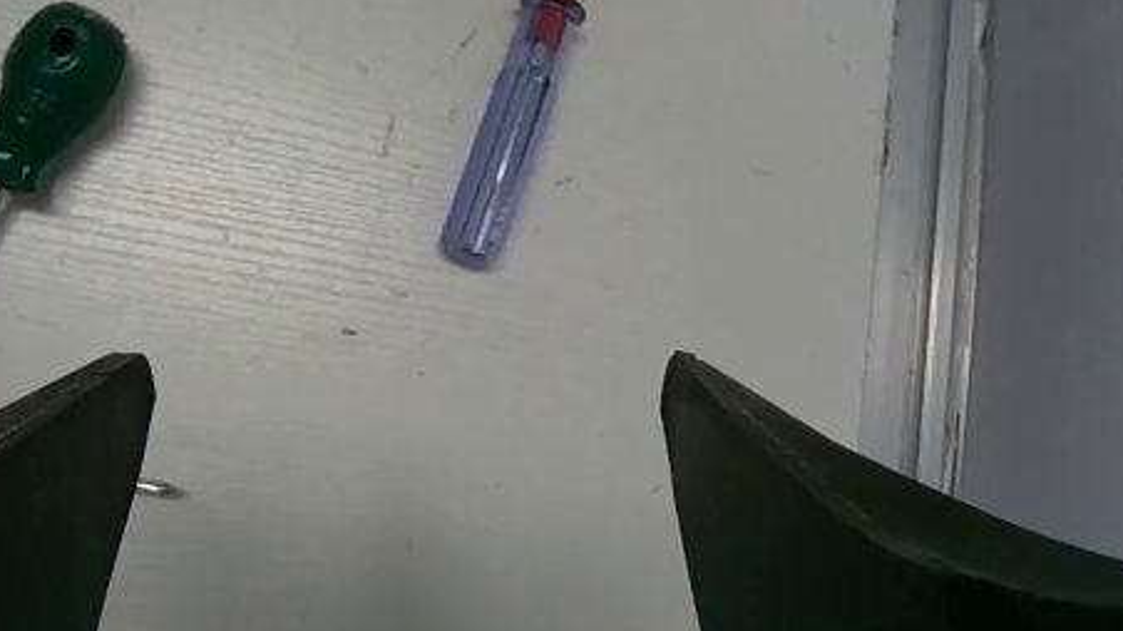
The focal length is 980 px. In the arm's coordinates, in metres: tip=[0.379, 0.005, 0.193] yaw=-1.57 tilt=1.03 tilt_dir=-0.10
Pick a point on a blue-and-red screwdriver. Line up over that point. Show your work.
Blue-and-red screwdriver: at (513, 122)
Going straight down, the gripper lands at: (335, 392)
Error right in the image ≈ 0.057 m
Error up in the image ≈ 0.091 m
Image right, in the arm's axes = (cos(yaw), sin(yaw)) = (cos(-1.57), sin(-1.57)) = (0.001, -1.000)
Image up, in the arm's axes = (-sin(yaw), cos(yaw)) = (1.000, 0.001)
Move = error right × image right + error up × image up = 0.057 × (0.001, -1.000) + 0.091 × (1.000, 0.001) = (0.091, -0.057) m
New position = tip + move = (0.379, 0.005) + (0.091, -0.057) = (0.470, -0.052) m
Length of the move = √(0.091² + (-0.057)²) = 0.107 m
Lined up to begin with (within 0.02 m)? 0.107 ≥ 0.02, so no
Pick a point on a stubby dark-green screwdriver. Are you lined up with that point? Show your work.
Stubby dark-green screwdriver: at (65, 58)
Going straight down, the gripper lands at: (335, 392)
Error right in the image ≈ -0.085 m
Error up in the image ≈ 0.097 m
Image right, in the arm's axes = (cos(yaw), sin(yaw)) = (cos(-1.57), sin(-1.57)) = (0.001, -1.000)
Image up, in the arm's axes = (-sin(yaw), cos(yaw)) = (1.000, 0.001)
Move = error right × image right + error up × image up = -0.085 × (0.001, -1.000) + 0.097 × (1.000, 0.001) = (0.097, 0.085) m
New position = tip + move = (0.379, 0.005) + (0.097, 0.085) = (0.476, 0.090) m
Length of the move = √(0.097² + 0.085²) = 0.129 m
Lined up (within 0.02 m)? 0.129 ≥ 0.02, so no
